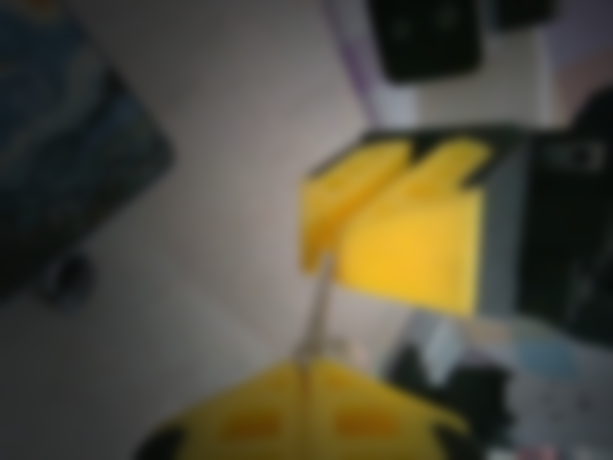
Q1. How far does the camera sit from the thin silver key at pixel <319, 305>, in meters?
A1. The camera is separated from the thin silver key at pixel <319, 305> by 0.097 m.

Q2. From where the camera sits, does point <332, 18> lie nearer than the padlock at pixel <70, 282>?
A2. No

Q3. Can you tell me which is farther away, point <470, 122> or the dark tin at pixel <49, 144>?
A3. In this photo, of point <470, 122> and the dark tin at pixel <49, 144>, the more distant one is the dark tin at pixel <49, 144>.

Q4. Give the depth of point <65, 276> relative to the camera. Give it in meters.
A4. The distance between the lens and point <65, 276> is 0.221 m.

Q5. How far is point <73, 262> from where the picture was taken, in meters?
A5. Measured from the camera, point <73, 262> is 0.226 m away.

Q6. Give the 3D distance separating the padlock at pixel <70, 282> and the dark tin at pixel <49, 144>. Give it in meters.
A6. As the crow flies, the padlock at pixel <70, 282> to the dark tin at pixel <49, 144> is 0.081 m.

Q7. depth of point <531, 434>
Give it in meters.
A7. From the lens, point <531, 434> is about 0.371 m away.

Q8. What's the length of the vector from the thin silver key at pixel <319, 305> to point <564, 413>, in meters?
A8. The 3D distance between the thin silver key at pixel <319, 305> and point <564, 413> comes to 0.389 m.

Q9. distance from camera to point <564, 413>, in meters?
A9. Relative to the camera, point <564, 413> sits at a depth of 0.363 m.

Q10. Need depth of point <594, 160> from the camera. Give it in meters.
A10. From where the picture was taken, point <594, 160> is about 0.130 m away.

